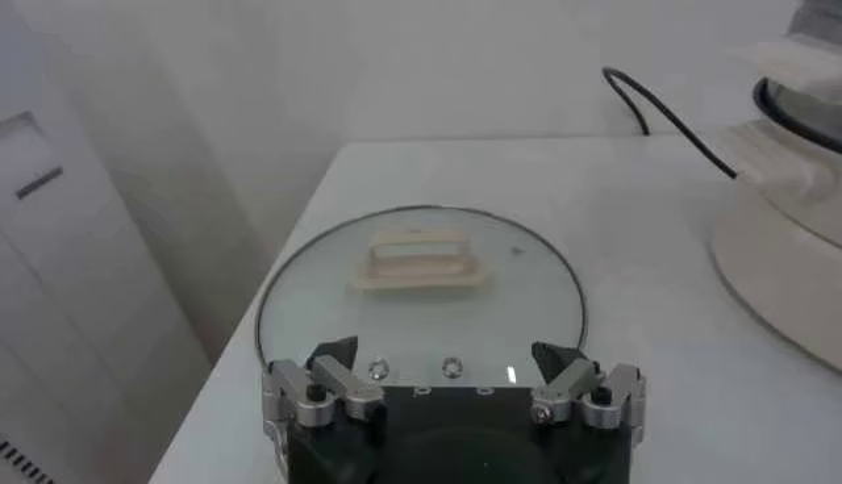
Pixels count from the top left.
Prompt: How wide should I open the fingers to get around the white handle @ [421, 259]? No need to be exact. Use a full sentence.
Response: The breadth of the white handle @ [421, 259] is about 5 centimeters.

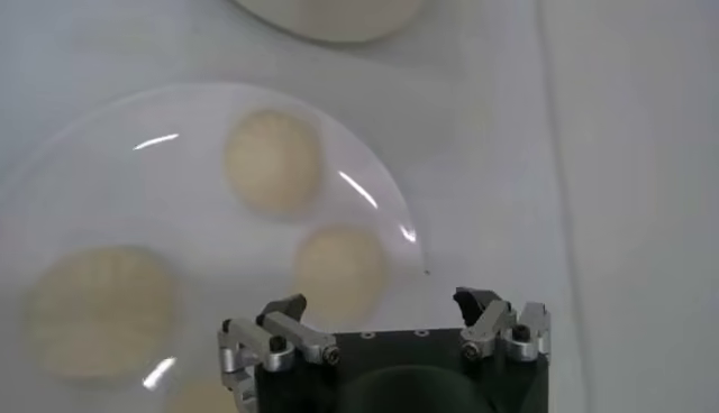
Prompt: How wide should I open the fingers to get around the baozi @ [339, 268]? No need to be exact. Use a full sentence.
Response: The breadth of the baozi @ [339, 268] is about 9 centimeters.

